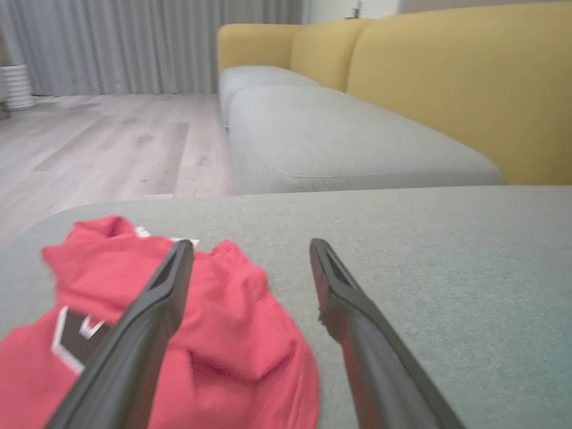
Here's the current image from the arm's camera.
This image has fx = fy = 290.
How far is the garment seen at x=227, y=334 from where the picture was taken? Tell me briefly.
The garment seen at x=227, y=334 appears at a camera distance of 16.3 cm.

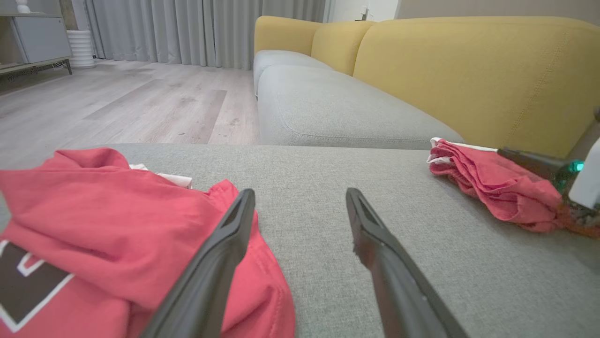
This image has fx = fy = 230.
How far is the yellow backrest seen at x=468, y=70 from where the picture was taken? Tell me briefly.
The yellow backrest seen at x=468, y=70 appears at a camera distance of 69.5 cm.

